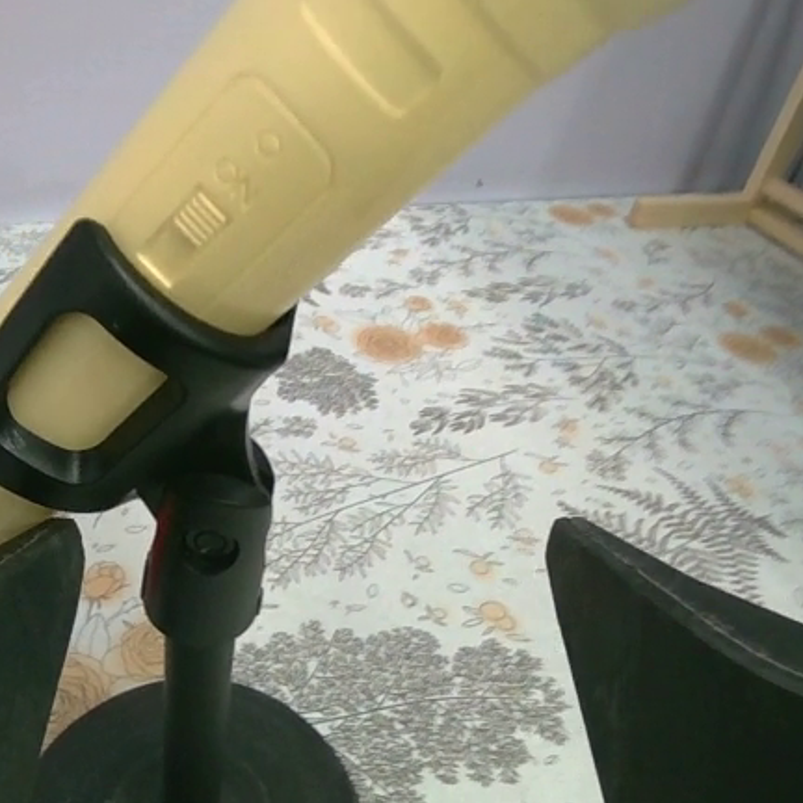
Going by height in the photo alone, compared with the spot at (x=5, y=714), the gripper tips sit higher.
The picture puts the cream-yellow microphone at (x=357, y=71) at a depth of 9.1 cm.
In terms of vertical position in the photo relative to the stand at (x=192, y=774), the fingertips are further up.
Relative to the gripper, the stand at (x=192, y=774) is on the left.
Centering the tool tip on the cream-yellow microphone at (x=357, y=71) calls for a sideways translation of 0.5 cm right.
